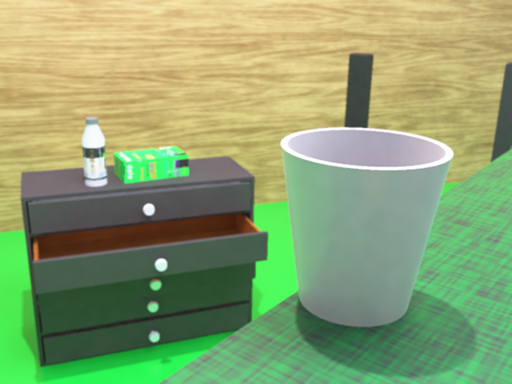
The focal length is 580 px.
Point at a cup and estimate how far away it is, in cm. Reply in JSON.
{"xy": [361, 218], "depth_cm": 26.3}
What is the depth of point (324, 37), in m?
2.576
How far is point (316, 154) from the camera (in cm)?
32.5
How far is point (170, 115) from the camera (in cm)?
243.5
